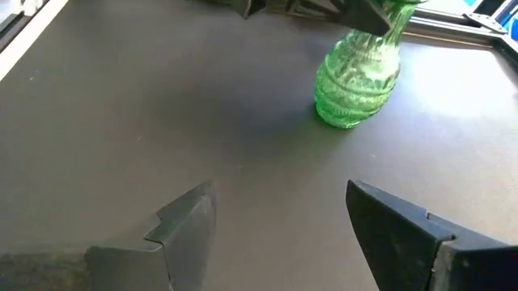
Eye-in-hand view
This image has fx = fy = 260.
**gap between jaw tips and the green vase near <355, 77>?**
6 inches

